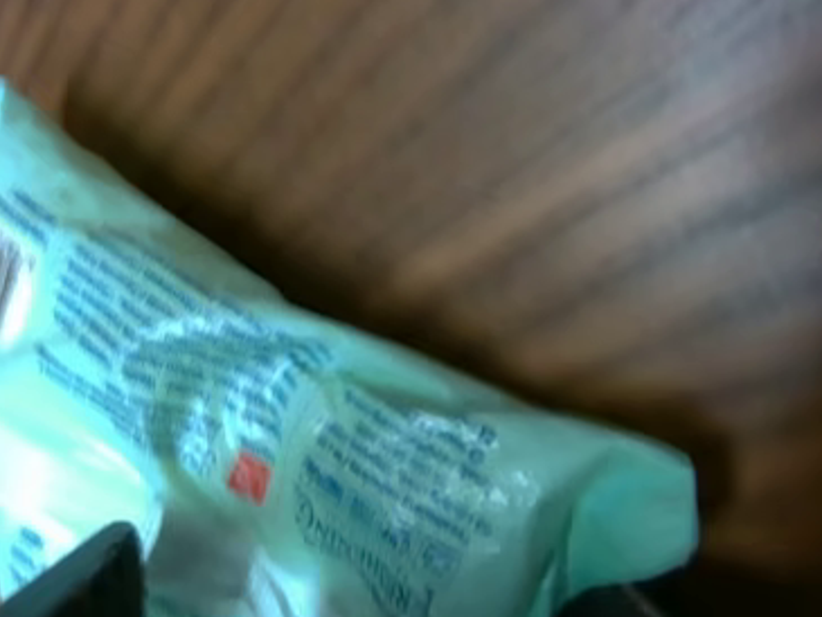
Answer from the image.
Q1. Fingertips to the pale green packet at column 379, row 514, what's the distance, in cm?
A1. About 1.4cm

